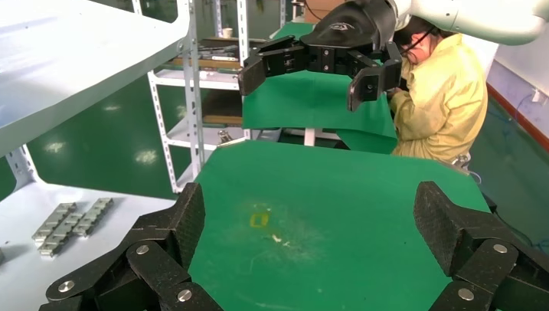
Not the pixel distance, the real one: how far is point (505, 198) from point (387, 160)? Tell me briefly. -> I get 2.14 metres.
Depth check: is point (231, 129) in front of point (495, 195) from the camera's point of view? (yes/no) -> Yes.
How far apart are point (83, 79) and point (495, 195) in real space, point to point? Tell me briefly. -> Best guess: 2.77 metres.
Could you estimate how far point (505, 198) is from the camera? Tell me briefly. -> Maybe 2.38 metres.
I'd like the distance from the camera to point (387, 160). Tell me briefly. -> Looks like 0.81 metres.
